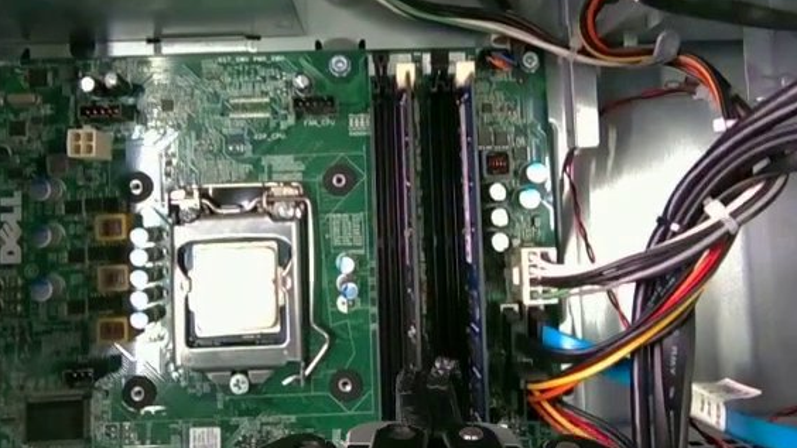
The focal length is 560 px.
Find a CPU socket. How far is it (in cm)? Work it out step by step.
Location: (243, 239)
Edge pixels: (241, 184), (241, 369)
Apparent size = 369 - 184 = 185 px
True size ≈ 6.6 cm
Distance from the camera = focal length × true size / apparent size = 560 × 6.6 / 185 = 20.0 cm
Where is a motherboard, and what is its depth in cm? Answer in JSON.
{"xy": [205, 252], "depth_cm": 20.0}
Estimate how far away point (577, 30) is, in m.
0.220
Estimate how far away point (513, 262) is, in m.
0.195
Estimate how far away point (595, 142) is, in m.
0.218
